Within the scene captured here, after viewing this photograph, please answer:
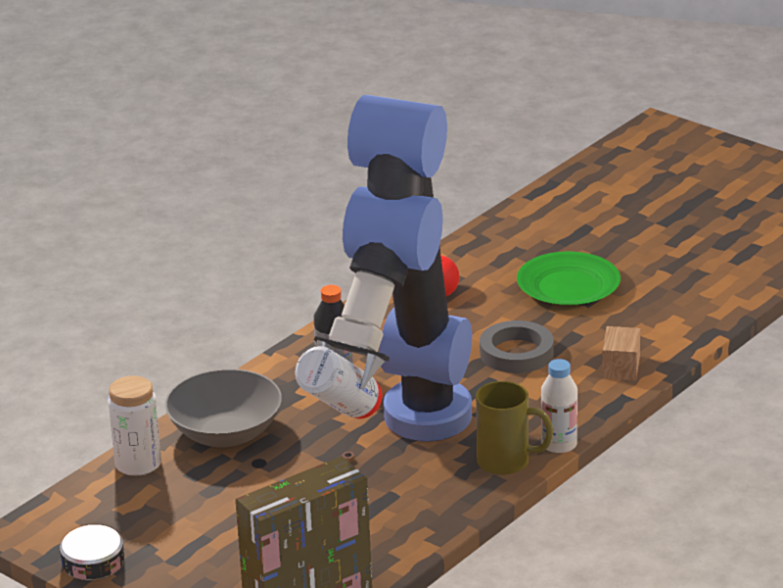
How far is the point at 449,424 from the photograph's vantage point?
369.8 centimetres

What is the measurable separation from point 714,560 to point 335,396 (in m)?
1.657

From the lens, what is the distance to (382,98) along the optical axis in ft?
11.238

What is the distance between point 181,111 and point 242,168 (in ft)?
1.165

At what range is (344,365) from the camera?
10.919ft

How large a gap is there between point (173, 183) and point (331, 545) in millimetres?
2925

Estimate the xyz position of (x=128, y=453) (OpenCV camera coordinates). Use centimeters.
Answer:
(-37.2, 22.5, 363.0)

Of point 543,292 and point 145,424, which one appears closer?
point 145,424

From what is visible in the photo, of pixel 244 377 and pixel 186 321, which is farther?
pixel 186 321

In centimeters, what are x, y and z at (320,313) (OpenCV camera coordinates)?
(-10.5, 2.8, 379.8)

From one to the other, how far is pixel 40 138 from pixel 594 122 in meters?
1.374

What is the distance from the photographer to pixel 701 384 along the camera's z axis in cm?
531.5

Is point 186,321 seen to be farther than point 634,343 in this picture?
Yes

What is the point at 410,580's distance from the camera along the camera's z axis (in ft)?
11.245

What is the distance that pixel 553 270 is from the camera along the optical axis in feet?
13.450

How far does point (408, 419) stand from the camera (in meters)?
3.696

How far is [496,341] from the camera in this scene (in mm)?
3921
